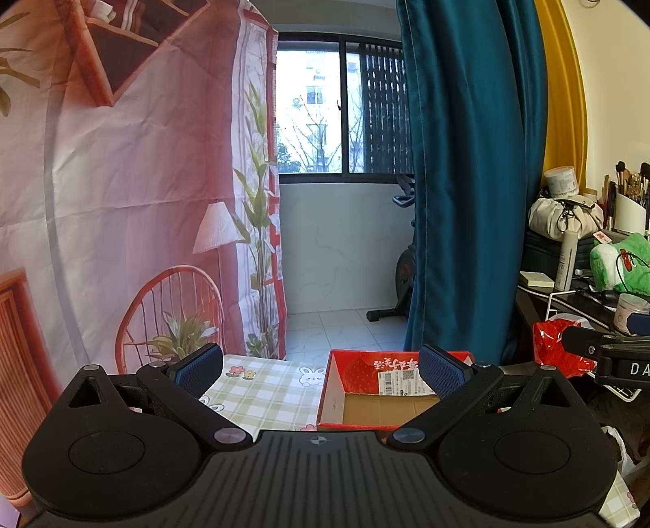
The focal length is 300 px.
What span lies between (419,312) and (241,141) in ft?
2.347

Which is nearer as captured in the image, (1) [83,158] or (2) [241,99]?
(1) [83,158]

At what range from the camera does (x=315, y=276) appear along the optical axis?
2.297m

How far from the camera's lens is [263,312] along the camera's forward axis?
43.96 inches

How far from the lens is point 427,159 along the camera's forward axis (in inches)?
24.56

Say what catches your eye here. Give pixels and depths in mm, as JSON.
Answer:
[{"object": "red cardboard box", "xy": [384, 406], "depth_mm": 598}, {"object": "checked tablecloth", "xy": [264, 394], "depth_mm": 658}]

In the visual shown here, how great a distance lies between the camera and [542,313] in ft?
2.642

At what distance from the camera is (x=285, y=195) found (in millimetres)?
2118

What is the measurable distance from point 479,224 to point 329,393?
482mm

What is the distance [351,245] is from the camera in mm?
2250

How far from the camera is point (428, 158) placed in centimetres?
62.2

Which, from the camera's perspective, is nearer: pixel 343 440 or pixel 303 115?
pixel 343 440

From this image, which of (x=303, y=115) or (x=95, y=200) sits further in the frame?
(x=303, y=115)

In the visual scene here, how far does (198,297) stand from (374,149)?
2.001 meters

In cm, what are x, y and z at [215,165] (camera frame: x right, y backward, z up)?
(-27.6, -73.0, 28.7)

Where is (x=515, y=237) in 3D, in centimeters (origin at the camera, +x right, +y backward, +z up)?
(44.6, -58.8, 8.6)

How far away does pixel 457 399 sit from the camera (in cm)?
7.3

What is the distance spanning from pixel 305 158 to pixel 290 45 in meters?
0.995
